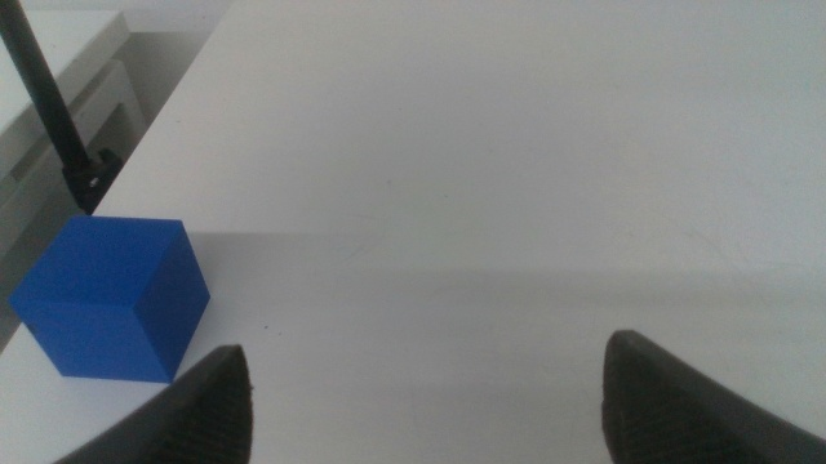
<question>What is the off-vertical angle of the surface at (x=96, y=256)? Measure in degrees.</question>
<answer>Around 89°.</answer>
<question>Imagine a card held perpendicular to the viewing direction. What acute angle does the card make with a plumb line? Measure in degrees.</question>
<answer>Around 40°.</answer>
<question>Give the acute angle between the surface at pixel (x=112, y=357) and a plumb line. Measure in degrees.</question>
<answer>Around 0°.</answer>
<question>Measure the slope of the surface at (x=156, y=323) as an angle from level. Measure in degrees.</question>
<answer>Around 90°.</answer>
